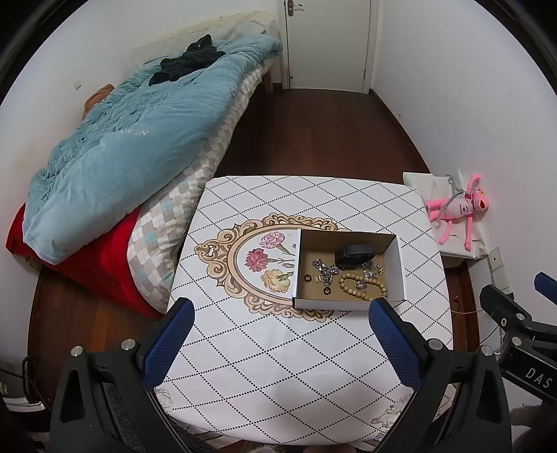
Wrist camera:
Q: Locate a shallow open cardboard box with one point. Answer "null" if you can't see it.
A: column 395, row 271
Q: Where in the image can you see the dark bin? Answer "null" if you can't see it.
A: null
